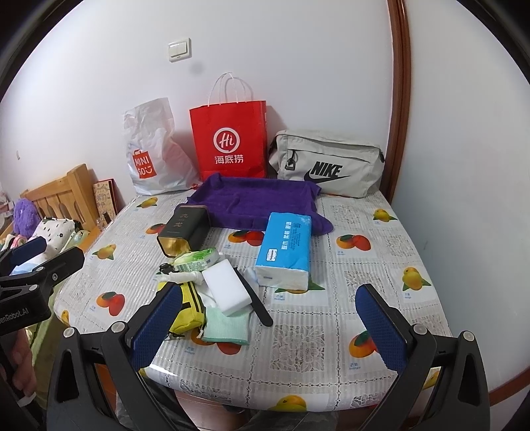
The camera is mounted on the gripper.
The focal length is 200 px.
How many centimetres is the yellow pouch from the camera along each axis? The axes are x right, y down, z forward; give signed x, y, z.

(-11.4, 13.5, 26.6)

Tell me the coordinates of the blue tissue pack in the camera's frame of reference, where the axes are x right, y down, z forward, in centimetres.

(2.1, 6.2, 32.4)

